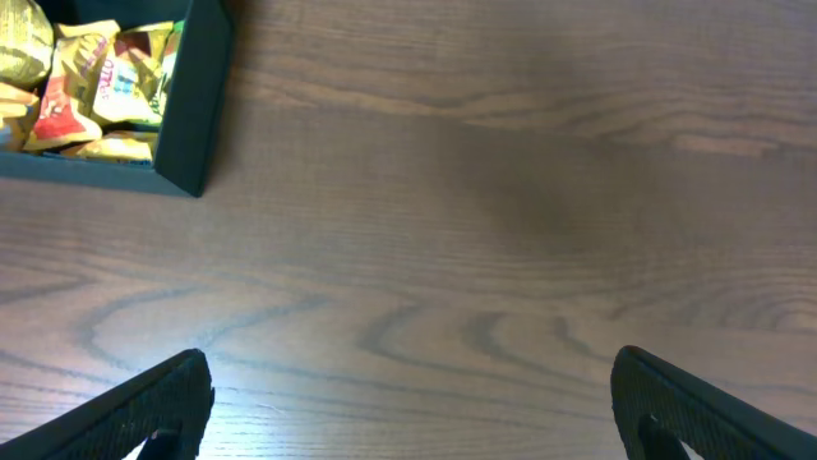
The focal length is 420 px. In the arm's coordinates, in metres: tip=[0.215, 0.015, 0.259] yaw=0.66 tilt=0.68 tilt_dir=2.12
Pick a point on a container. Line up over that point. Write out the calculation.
Container: at (174, 176)
Spot straight below the gripper: (376, 345)
Gap right in the image ≈ -0.161 m
Gap up in the image ≈ 0.126 m
Image right, in the arm's axes = (cos(yaw), sin(yaw)) = (cos(0.66), sin(0.66)) = (0.790, 0.613)
Image up, in the arm's axes = (-sin(yaw), cos(yaw)) = (-0.613, 0.790)
Move = gap right · image right + gap up · image up = -0.161 · (0.790, 0.613) + 0.126 · (-0.613, 0.790) = (-0.204, 0.001) m
New position = tip + move = (0.215, 0.015) + (-0.204, 0.001) = (0.011, 0.016) m
Distance to move = √((-0.204)² + 0.001²) = 0.204 m
Already lined up (within 0.02 m)? 0.204 ≥ 0.02, so no
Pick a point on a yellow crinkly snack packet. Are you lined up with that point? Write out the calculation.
Yellow crinkly snack packet: at (64, 127)
Spot straight below the gripper: (376, 345)
Gap right in the image ≈ -0.259 m
Gap up in the image ≈ 0.170 m
Image right, in the arm's axes = (cos(yaw), sin(yaw)) = (cos(0.66), sin(0.66)) = (0.790, 0.613)
Image up, in the arm's axes = (-sin(yaw), cos(yaw)) = (-0.613, 0.790)
Move = gap right · image right + gap up · image up = -0.259 · (0.790, 0.613) + 0.170 · (-0.613, 0.790) = (-0.309, -0.024) m
New position = tip + move = (0.215, 0.015) + (-0.309, -0.024) = (-0.094, -0.009) m
Distance to move = √((-0.309)² + (-0.024)²) = 0.310 m
Lined up (within 0.02 m)? 0.310 ≥ 0.02, so no
